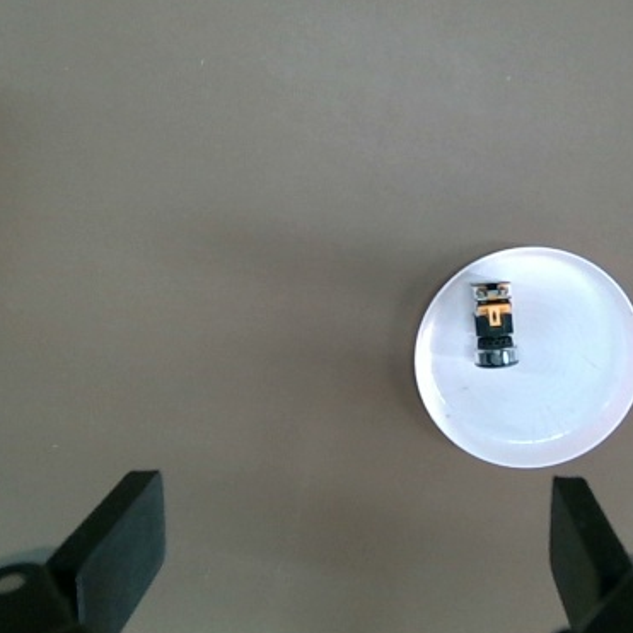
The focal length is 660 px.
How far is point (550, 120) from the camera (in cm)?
52.4
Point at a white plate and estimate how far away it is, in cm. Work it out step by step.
Location: (541, 412)
Opposite edges: (529, 248), (529, 466)
Size in pixels = 466 − 248 = 218 px
Physical size ≈ 18.4 cm
Distance from the camera = focal length × physical size ÷ size in pixels = 660 × 18.4 ÷ 218 = 55.7 cm
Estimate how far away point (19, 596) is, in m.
0.103
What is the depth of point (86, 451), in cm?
56.6
